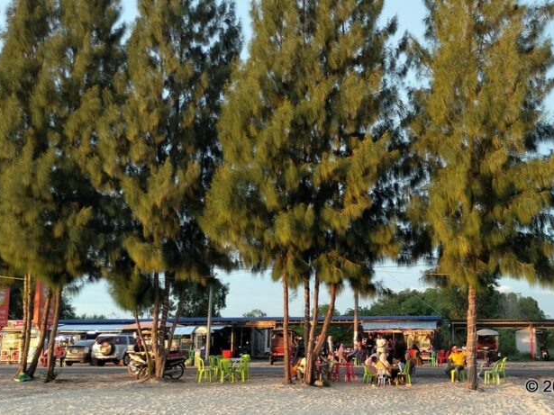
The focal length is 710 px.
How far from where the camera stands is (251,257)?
17.4 m

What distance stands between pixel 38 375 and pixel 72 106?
340 inches

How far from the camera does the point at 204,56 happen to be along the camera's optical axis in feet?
70.3

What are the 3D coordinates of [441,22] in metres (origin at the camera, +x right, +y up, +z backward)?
(4.29, 4.81, -18.28)

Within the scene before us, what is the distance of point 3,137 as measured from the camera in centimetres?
1978

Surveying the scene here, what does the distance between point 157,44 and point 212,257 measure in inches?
249

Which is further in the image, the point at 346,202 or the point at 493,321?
the point at 493,321

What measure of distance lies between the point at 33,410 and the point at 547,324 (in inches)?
1226

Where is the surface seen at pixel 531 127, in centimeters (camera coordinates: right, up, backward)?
(601, 189, -1643)

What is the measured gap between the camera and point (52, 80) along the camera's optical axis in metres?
20.2

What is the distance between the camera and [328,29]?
18218mm

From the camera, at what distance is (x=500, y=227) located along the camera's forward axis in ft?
53.5

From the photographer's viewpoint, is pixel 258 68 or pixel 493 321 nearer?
pixel 258 68

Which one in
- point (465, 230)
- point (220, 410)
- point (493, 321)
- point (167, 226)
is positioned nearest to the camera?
point (220, 410)

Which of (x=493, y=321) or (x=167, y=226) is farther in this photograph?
(x=493, y=321)

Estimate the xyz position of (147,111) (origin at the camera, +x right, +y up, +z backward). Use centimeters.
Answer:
(-350, 261, -1956)

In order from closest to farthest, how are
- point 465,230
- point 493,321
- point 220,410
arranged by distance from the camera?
point 220,410 < point 465,230 < point 493,321

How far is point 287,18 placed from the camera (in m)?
18.7

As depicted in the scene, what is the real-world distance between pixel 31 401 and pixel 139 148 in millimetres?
7188

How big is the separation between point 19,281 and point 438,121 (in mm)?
14582

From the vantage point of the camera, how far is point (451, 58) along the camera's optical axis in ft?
56.3

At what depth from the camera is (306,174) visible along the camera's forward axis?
1738cm

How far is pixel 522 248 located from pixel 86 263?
11.5m
